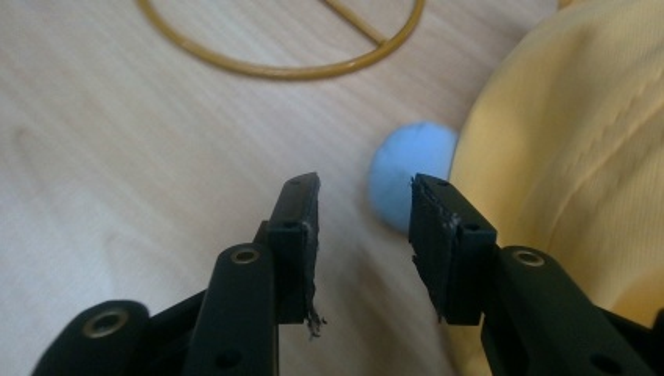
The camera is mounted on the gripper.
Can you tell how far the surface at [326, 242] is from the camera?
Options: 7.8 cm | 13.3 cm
13.3 cm
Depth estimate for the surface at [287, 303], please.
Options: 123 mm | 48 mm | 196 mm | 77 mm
77 mm
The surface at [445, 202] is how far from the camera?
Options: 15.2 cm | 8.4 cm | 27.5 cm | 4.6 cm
8.4 cm
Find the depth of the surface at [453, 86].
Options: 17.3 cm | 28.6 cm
17.3 cm
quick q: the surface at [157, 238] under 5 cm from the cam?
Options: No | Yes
No
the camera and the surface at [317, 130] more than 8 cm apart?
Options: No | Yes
Yes
